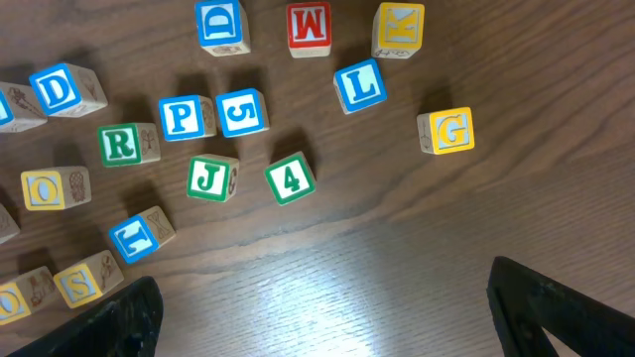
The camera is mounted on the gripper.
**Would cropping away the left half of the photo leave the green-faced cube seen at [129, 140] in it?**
no

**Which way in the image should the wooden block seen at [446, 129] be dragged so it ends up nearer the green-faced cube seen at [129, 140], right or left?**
left

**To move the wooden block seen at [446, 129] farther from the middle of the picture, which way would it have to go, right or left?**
right

